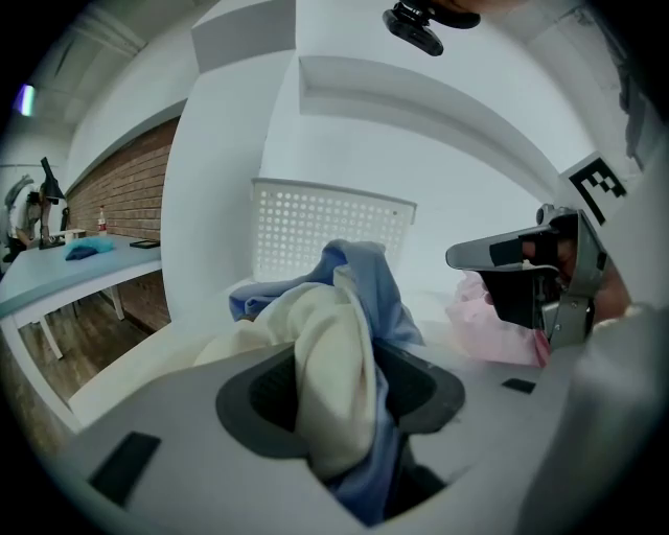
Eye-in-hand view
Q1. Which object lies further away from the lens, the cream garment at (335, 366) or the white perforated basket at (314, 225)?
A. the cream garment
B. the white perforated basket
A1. B

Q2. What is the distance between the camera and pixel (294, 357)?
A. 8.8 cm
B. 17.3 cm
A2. A

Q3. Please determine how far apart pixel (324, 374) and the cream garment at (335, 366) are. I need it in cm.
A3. 0.8 cm

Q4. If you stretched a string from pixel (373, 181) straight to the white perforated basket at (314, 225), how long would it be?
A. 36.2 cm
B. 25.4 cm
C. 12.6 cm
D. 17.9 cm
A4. A

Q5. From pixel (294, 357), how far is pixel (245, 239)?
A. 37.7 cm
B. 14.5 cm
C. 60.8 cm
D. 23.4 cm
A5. A

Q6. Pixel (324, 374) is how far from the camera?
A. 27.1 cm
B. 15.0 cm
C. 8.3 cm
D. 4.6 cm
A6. C

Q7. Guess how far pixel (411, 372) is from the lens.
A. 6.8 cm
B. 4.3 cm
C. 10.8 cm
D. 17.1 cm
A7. A

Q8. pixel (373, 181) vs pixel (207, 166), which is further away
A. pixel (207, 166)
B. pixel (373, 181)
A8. B

